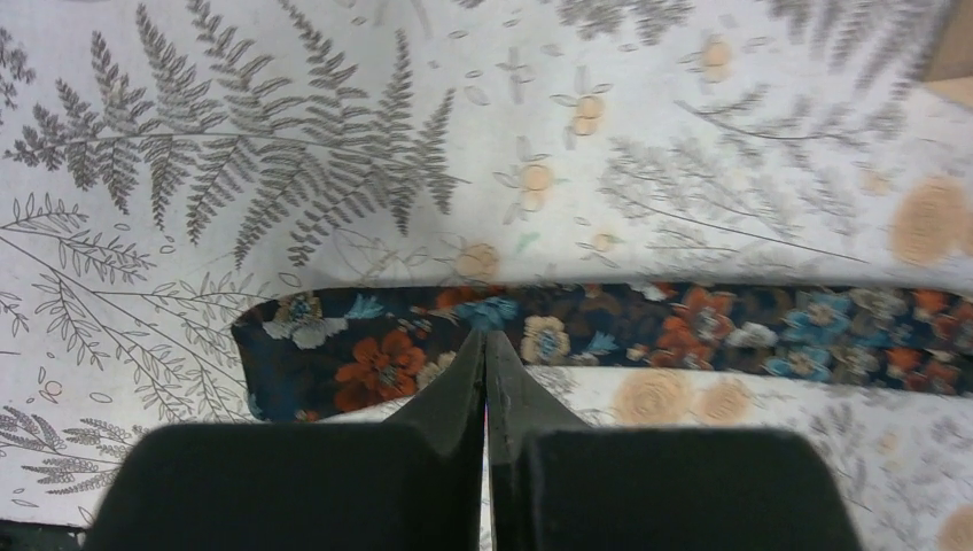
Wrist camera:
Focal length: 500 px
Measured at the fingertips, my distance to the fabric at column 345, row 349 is 75mm.
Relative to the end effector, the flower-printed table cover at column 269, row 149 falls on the left.
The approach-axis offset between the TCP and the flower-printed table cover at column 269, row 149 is 78mm.
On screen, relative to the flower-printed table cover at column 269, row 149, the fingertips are lower.
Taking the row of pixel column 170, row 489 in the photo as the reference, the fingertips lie above it.
